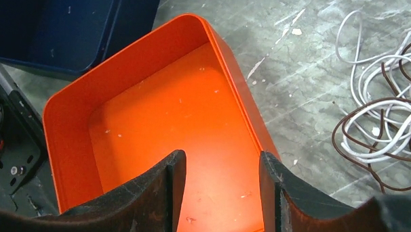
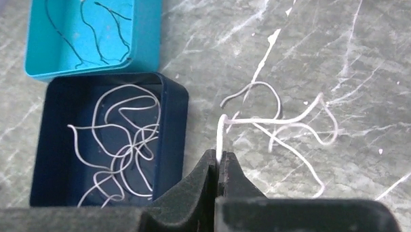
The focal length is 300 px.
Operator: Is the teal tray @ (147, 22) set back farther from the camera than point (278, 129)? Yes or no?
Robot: Yes.
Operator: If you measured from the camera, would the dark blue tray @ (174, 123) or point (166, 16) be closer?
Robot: The dark blue tray @ (174, 123).
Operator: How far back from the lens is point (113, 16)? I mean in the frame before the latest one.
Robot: Approximately 28.6 cm.
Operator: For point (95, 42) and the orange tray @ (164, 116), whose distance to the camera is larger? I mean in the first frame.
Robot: Point (95, 42).
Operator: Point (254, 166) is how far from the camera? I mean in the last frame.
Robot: Approximately 34.0 cm.
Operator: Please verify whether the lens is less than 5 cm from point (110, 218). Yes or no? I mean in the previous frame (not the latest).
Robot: No.
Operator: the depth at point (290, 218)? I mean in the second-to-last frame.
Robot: Approximately 6.7 cm.
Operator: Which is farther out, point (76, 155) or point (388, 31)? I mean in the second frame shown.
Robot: Point (76, 155).
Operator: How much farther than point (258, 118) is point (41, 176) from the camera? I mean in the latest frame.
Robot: Approximately 6.0 cm.
